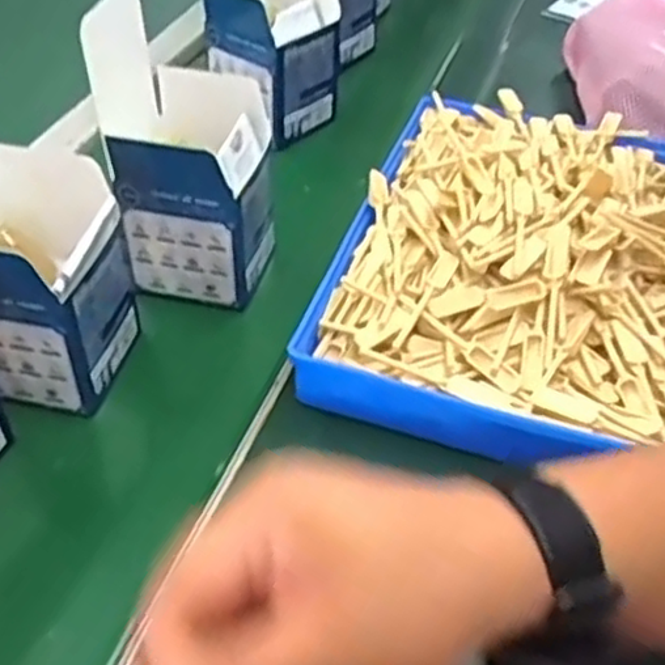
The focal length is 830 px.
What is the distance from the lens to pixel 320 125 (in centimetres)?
73.7

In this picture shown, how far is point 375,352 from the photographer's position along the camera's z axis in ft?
1.567

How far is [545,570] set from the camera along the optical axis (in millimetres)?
265

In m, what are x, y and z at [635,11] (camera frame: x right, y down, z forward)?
(0.268, -0.284, 0.751)

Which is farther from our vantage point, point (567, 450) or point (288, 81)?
point (288, 81)

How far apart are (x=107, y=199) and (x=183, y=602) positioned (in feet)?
0.928

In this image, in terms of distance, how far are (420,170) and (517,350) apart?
161mm

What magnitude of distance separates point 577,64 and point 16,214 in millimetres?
541

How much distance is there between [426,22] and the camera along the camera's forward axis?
101.7 cm

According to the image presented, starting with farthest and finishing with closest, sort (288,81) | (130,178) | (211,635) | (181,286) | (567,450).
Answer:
(288,81), (181,286), (130,178), (567,450), (211,635)

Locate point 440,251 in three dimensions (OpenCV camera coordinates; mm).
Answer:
(69, -51, 533)

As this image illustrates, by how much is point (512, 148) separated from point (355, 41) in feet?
0.958

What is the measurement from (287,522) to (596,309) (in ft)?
0.976

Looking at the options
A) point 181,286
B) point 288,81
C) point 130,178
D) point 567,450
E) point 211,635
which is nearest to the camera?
point 211,635

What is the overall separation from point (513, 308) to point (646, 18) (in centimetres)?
39.8

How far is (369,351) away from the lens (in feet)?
1.568

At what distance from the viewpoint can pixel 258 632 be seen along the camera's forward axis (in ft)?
0.818

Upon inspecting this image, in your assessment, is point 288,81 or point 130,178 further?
point 288,81

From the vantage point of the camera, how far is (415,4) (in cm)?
102.7

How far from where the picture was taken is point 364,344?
1.595 ft

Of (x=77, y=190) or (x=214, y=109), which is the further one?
(x=214, y=109)

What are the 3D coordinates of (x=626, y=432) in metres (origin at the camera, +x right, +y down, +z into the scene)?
(0.154, 0.053, 0.436)

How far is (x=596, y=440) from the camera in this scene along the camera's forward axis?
16.97 inches
